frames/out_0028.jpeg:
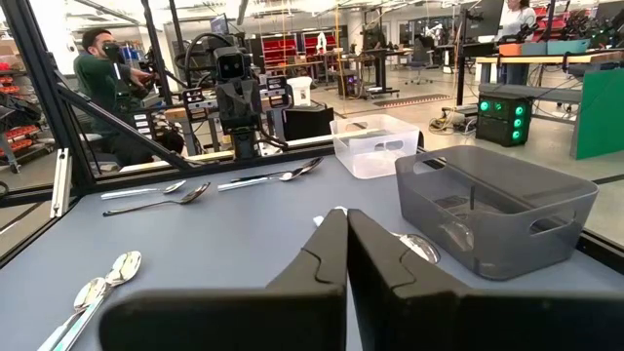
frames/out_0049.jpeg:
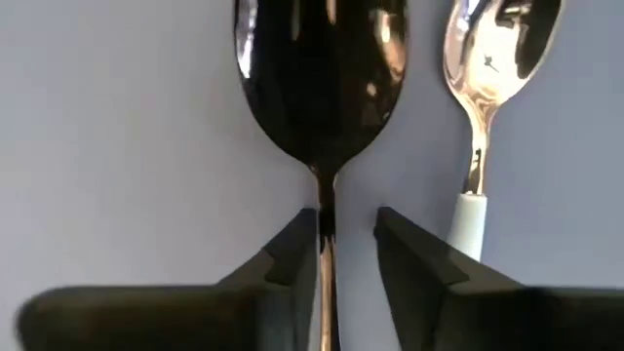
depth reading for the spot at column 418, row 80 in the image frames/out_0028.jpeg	495 centimetres
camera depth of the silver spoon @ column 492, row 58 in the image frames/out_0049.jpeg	10 centimetres
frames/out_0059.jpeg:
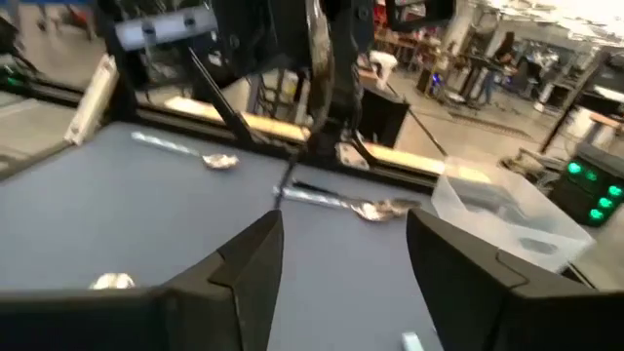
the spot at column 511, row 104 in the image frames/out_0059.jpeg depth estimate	428 centimetres
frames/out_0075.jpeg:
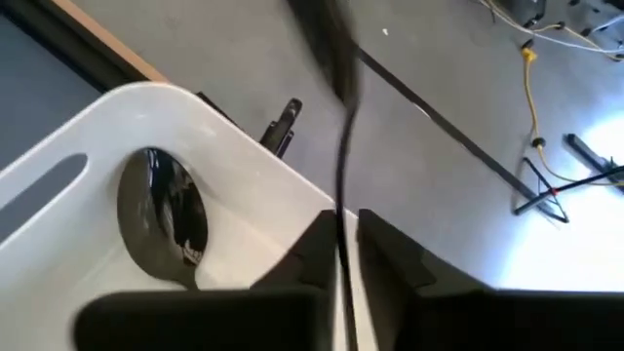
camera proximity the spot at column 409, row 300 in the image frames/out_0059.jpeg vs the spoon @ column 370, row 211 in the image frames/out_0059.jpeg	The spot at column 409, row 300 in the image frames/out_0059.jpeg
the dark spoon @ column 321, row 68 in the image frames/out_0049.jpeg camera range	9 centimetres
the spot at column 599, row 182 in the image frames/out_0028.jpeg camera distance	224 centimetres
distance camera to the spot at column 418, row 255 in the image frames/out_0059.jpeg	9 centimetres
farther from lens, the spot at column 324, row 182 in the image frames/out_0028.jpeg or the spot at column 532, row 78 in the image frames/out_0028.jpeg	The spot at column 532, row 78 in the image frames/out_0028.jpeg
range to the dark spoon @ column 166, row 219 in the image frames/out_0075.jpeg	16 centimetres
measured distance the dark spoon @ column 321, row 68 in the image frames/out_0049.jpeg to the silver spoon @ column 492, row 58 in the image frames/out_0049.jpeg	5 centimetres
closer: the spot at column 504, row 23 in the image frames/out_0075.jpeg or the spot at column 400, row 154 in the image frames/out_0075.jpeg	The spot at column 400, row 154 in the image frames/out_0075.jpeg
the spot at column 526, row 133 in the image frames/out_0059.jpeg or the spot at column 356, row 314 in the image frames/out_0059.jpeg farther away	The spot at column 526, row 133 in the image frames/out_0059.jpeg
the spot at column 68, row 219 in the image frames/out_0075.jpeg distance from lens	15 centimetres
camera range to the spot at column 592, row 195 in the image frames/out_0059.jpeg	266 centimetres
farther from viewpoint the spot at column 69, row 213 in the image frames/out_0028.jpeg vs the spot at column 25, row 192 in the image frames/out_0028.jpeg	The spot at column 25, row 192 in the image frames/out_0028.jpeg
